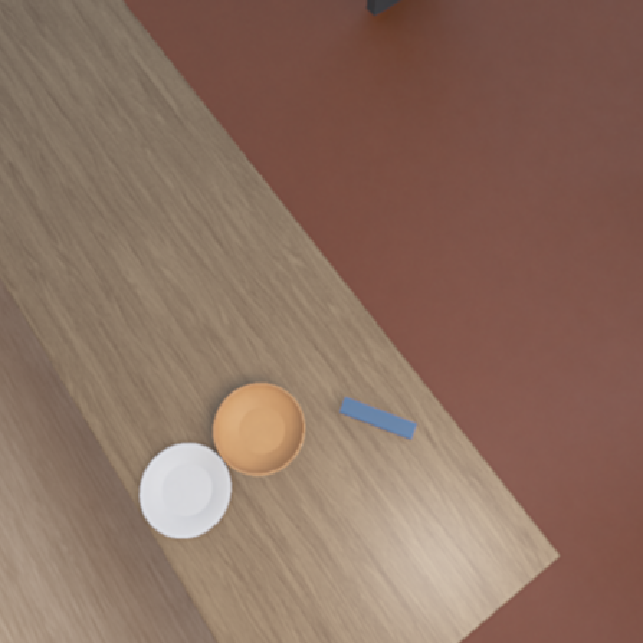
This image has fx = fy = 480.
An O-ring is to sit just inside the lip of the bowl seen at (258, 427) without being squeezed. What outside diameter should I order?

about 168 millimeters

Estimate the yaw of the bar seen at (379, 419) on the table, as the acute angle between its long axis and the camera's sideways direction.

about 21°

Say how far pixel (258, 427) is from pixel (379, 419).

about 239 millimeters

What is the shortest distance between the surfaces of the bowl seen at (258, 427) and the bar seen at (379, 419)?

about 74 millimeters

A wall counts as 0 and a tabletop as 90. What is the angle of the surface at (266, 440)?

about 90°

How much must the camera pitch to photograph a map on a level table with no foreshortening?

about 18°

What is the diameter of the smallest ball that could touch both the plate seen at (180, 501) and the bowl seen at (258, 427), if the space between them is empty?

about 16 millimeters

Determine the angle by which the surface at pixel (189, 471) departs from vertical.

about 89°

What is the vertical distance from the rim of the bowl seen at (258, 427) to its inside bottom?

about 42 millimeters

